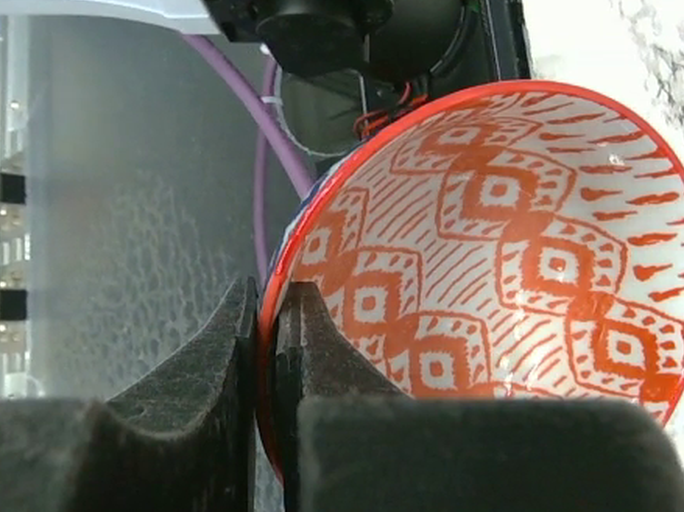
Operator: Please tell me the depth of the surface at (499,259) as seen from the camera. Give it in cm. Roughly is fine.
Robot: 18cm
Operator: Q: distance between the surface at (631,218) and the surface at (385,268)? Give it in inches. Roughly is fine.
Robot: 3in
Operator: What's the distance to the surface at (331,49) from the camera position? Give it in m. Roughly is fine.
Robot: 0.23m
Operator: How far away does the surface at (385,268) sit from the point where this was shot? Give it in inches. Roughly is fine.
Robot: 6in
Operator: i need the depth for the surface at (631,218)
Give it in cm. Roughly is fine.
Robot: 17cm
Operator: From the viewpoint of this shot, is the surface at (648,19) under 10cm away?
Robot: No
